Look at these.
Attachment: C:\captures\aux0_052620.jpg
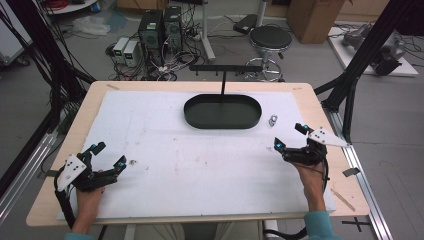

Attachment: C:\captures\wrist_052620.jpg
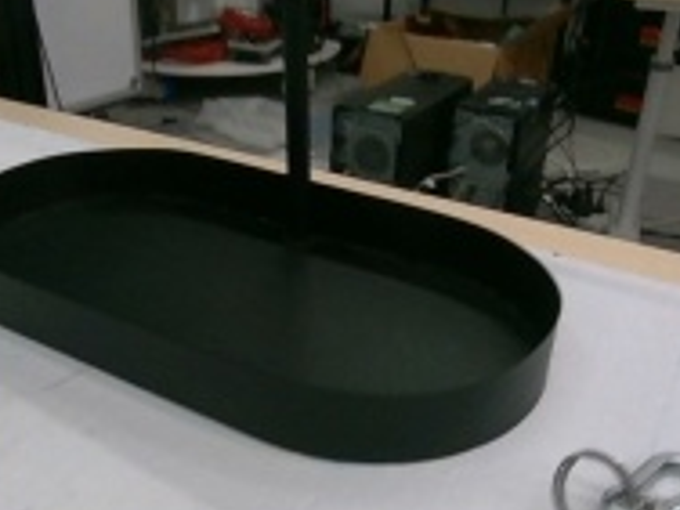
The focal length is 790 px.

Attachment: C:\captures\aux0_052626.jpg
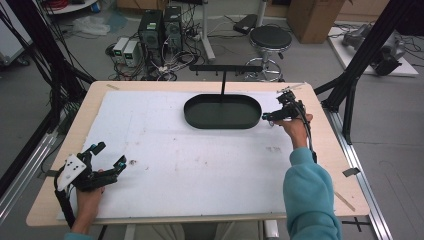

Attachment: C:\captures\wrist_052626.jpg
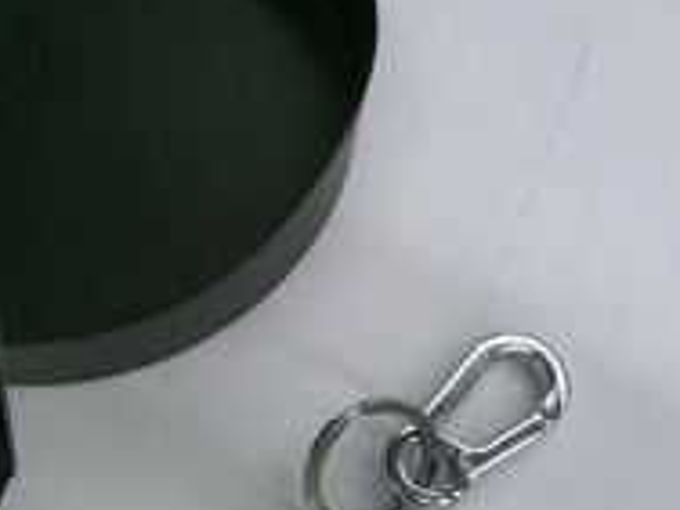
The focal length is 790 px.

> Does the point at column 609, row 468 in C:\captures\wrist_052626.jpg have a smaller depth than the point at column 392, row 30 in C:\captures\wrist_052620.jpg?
Yes.
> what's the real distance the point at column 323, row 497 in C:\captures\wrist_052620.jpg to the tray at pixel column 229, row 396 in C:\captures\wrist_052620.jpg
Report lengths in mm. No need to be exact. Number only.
50
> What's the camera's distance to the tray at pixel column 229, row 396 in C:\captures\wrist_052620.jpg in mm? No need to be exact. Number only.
272
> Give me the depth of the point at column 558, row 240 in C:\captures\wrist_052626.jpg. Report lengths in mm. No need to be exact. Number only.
194
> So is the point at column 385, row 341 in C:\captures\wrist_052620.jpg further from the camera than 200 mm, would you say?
Yes.
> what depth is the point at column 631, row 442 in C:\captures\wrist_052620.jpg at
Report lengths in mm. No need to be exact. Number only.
280
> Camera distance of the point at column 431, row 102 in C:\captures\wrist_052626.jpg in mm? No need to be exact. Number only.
208
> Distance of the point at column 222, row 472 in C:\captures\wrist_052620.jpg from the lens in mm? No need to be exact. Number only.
256
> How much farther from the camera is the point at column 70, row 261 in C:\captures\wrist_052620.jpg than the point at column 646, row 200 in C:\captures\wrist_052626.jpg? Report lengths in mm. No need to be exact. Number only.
182
